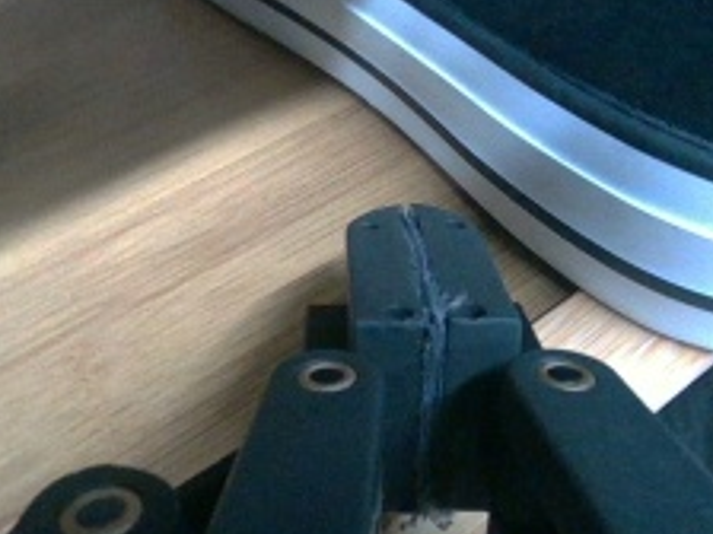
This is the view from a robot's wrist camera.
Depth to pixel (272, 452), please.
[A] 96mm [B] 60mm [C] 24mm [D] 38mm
B
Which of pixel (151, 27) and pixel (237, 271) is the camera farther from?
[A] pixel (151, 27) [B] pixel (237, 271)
A
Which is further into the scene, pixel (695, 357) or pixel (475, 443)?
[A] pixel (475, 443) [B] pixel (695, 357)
B
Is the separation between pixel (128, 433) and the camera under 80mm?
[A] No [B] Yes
A
